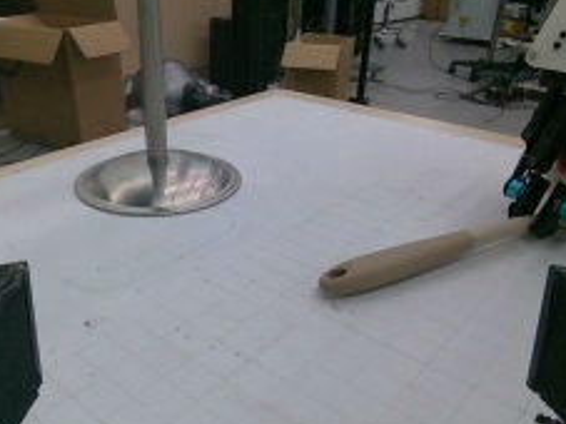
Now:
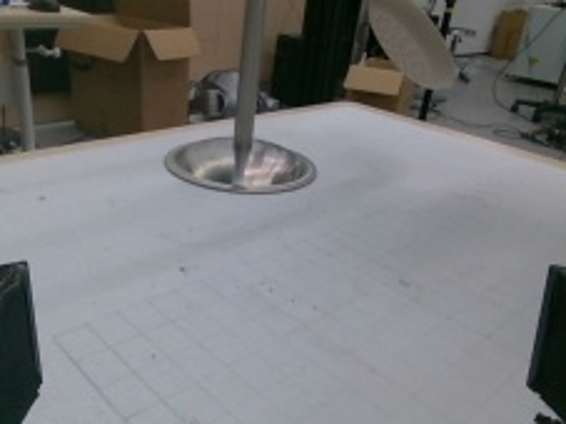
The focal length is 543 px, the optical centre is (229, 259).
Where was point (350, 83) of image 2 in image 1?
[287, 62]
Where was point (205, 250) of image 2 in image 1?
[115, 295]
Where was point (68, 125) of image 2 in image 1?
[3, 135]
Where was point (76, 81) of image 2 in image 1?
[4, 87]
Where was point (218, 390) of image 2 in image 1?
out of view
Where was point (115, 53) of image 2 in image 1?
[41, 55]
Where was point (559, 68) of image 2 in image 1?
[490, 25]
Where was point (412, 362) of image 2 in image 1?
[346, 411]
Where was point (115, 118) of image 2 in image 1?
[51, 122]
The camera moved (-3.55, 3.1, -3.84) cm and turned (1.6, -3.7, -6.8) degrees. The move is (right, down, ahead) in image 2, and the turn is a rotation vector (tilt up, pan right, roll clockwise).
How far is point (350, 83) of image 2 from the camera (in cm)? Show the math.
Match in image 1: (287, 62)
Lens distortion: small
Without the rotation = (287, 62) rotated by (-1.6, 3.7, 6.8) degrees = (344, 87)
Disparity in x = 344 − 350 = -6 px, too small to triangulate
Depth by eye ≈ 268.7 cm
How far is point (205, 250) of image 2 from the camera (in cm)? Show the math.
Match in image 1: (115, 295)
Lens distortion: small
Without the rotation = (115, 295) rotated by (-1.6, 3.7, 6.8) degrees = (147, 298)
Disparity in x = 147 − 205 = -58 px
Pixels from centre = 147 − 229 = -82 px
Depth = (focal length × move right − pixels from centre × move ahead) / disparity = (543 × (-3.55) − (-82) × (-3.84)) / (-58) = (-1927.65 − 314.88) / (-58) = -2242.53 / (-58) = 38.7 cm
